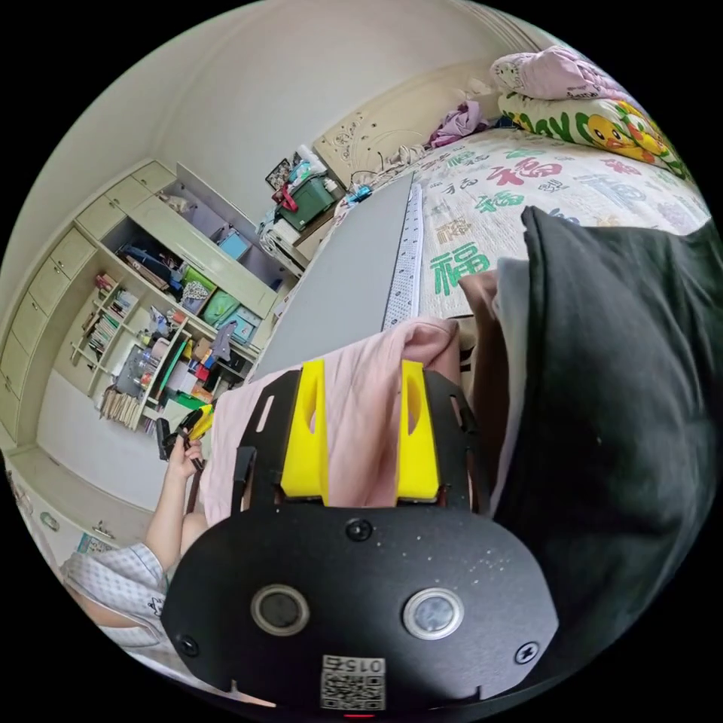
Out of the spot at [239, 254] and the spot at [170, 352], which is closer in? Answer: Depth-wise, of the spot at [239, 254] and the spot at [170, 352], the nearer is the spot at [170, 352].
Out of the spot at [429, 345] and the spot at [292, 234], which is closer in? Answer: Depth-wise, of the spot at [429, 345] and the spot at [292, 234], the nearer is the spot at [429, 345].
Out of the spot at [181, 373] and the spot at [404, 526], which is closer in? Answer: Depth-wise, of the spot at [181, 373] and the spot at [404, 526], the nearer is the spot at [404, 526].
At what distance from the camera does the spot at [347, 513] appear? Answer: From the viewpoint of this photo, the spot at [347, 513] is 0.05 m away.
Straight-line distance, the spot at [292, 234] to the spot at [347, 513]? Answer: The actual distance between the spot at [292, 234] and the spot at [347, 513] is close to 2.33 m.
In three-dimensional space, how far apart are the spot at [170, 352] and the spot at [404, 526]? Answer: In the real scene, the spot at [170, 352] and the spot at [404, 526] are separated by 2.55 m, point to point.
